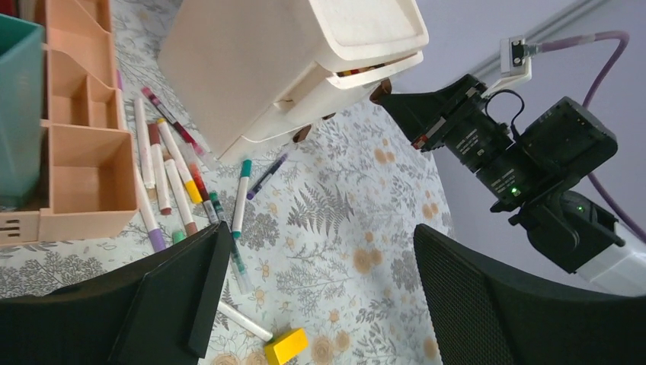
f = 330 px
| the small yellow block at (x=288, y=345) lateral offset from jaws | Left: 44 mm. |
